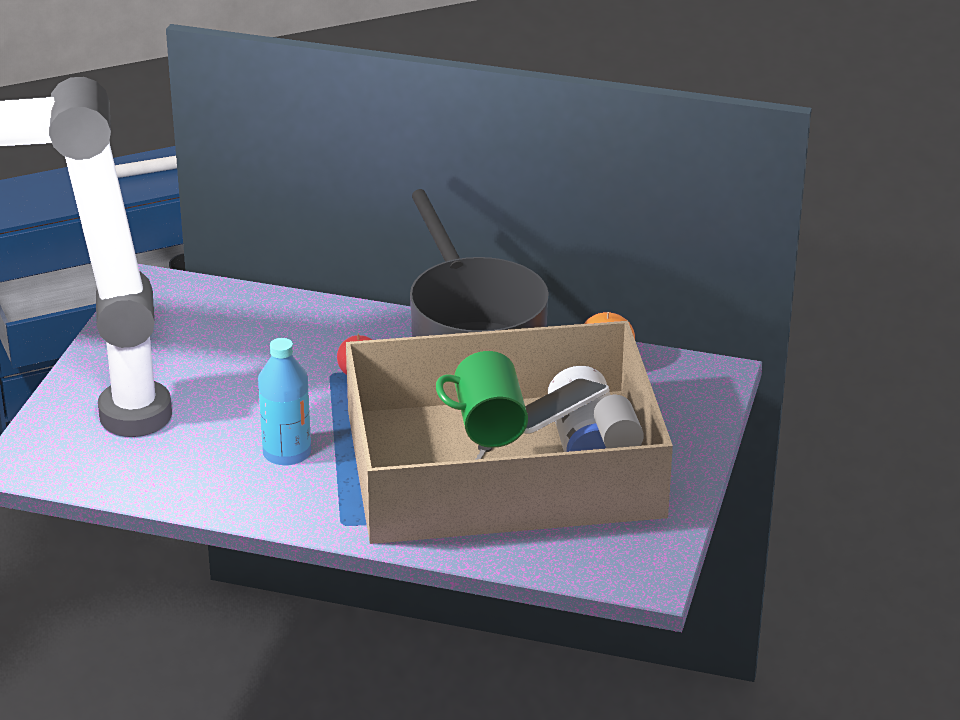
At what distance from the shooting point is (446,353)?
317.8 cm

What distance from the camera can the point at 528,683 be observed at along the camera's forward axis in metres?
3.960

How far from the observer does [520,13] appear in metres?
6.175

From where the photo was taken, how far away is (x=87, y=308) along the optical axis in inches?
164.54

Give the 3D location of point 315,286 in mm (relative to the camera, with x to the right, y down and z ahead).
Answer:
(-273, -122, 3752)

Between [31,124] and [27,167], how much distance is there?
259.5cm

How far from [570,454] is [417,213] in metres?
0.799

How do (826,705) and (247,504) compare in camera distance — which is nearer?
(247,504)

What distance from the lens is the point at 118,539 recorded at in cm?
428.6

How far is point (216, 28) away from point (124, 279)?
3.030m

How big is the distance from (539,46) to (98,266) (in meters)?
3.133

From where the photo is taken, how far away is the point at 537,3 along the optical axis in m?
6.227

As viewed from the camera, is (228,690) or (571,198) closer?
(571,198)

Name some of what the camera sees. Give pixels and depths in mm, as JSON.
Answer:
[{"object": "mug", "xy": [487, 399], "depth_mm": 2959}, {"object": "phone", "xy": [562, 402], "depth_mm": 3058}]

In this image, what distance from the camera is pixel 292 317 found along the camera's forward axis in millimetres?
3419

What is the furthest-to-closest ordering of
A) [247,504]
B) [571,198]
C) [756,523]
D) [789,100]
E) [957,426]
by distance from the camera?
[789,100]
[957,426]
[756,523]
[571,198]
[247,504]

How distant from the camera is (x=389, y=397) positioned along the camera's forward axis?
3206 millimetres

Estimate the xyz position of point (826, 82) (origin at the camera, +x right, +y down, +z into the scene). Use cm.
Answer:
(89.6, -71.7, 584.6)
